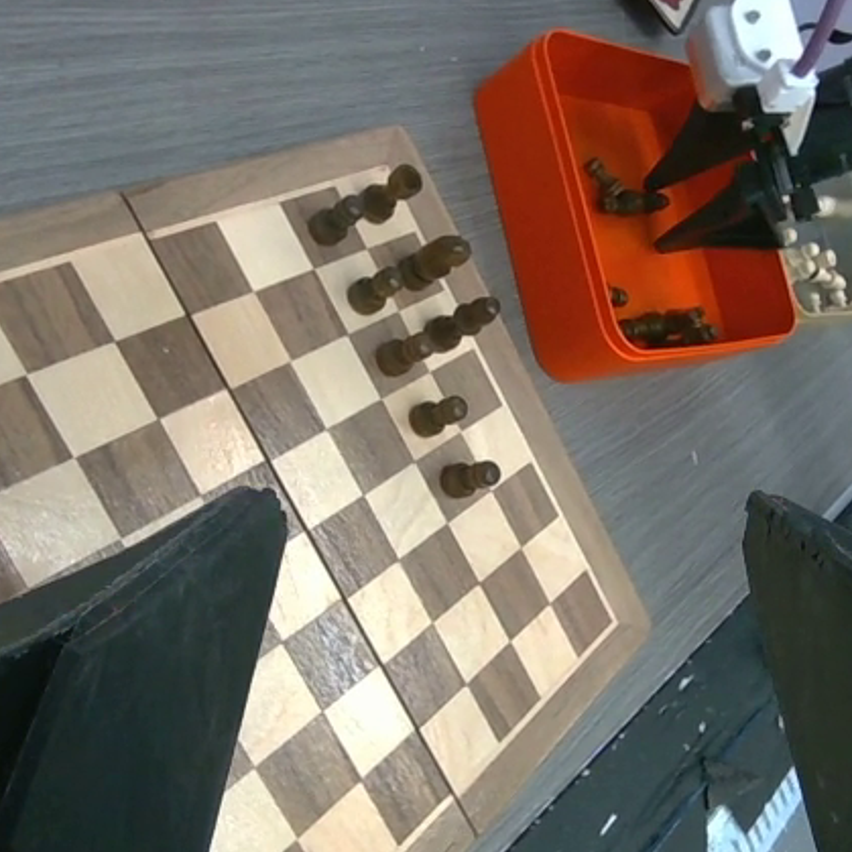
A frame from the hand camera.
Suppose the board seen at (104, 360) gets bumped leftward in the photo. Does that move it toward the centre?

no

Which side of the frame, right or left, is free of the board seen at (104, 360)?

right

